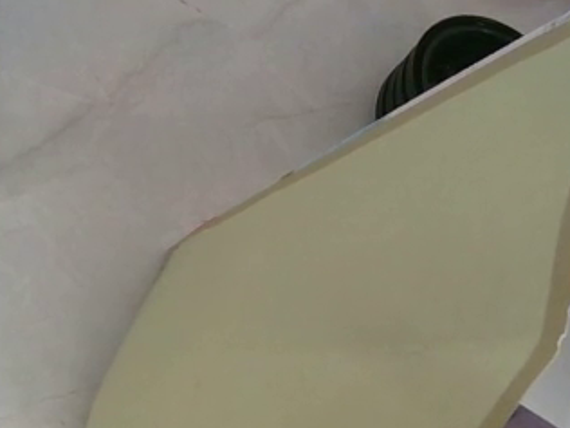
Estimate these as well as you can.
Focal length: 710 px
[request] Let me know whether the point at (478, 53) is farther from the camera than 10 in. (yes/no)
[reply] yes
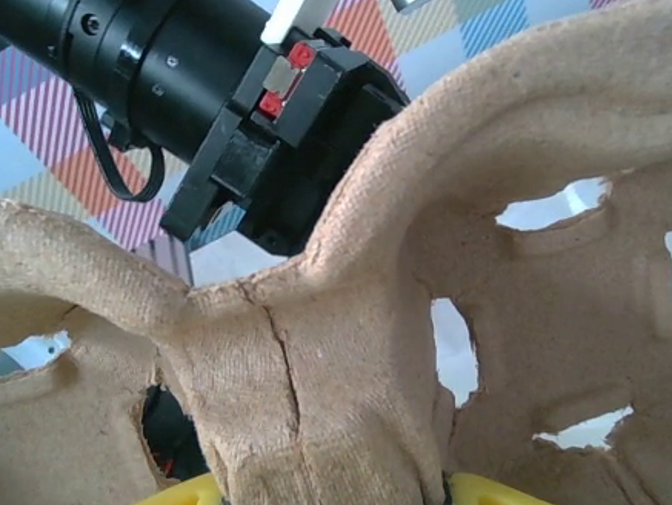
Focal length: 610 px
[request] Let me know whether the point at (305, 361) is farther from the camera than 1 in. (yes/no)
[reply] yes
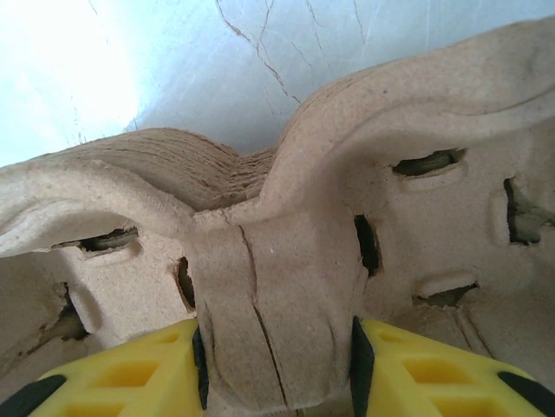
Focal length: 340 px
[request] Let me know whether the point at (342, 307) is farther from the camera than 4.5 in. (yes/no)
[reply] no
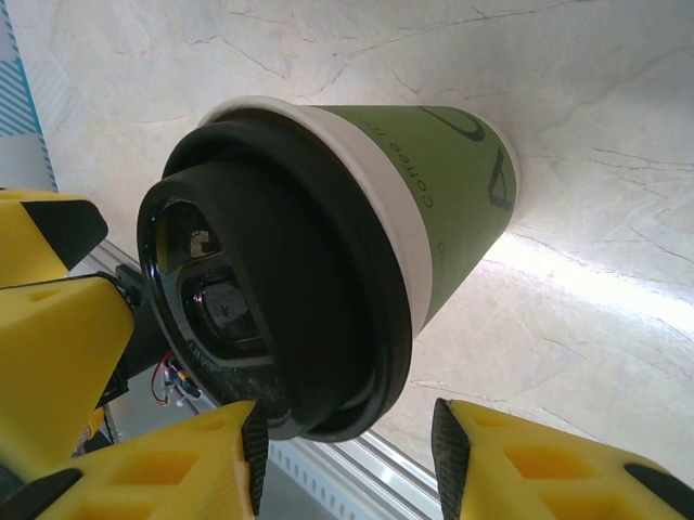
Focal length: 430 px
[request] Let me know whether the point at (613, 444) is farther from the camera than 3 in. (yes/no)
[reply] yes
